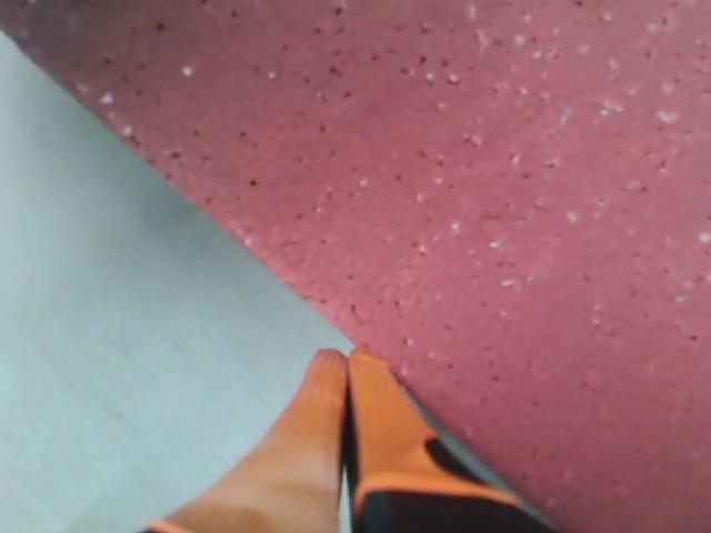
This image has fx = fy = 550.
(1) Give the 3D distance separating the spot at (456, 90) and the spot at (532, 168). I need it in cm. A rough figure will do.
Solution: 2 cm
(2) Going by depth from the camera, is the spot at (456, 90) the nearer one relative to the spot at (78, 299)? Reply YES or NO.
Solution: YES
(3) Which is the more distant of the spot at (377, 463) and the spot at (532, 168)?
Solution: the spot at (532, 168)
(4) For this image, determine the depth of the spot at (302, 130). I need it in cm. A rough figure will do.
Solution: 10 cm
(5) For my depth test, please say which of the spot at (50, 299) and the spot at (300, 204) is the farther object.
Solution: the spot at (50, 299)
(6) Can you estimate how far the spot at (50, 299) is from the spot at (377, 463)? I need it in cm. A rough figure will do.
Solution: 12 cm
